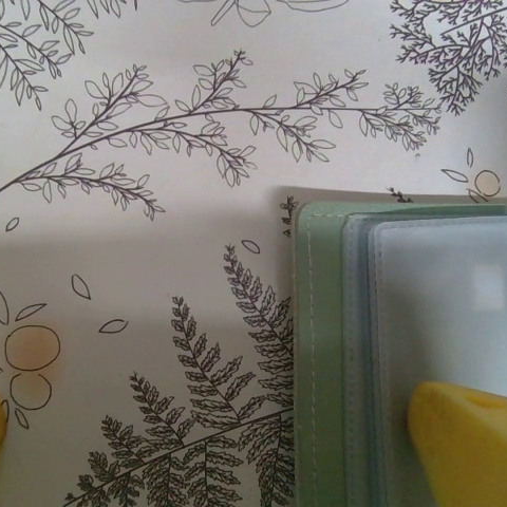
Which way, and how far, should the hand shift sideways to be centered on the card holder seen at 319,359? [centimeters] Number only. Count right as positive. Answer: 2.7
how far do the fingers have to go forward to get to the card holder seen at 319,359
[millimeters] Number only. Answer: 7
